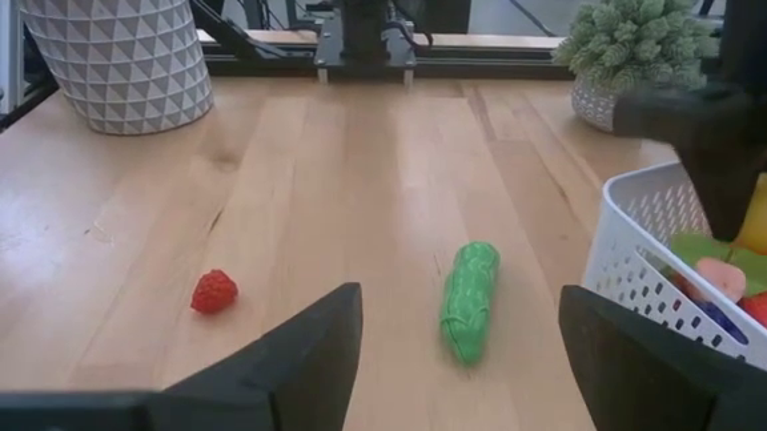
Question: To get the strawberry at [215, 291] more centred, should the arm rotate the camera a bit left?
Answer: Yes

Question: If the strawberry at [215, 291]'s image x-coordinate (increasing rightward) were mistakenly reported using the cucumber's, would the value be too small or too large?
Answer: Too large

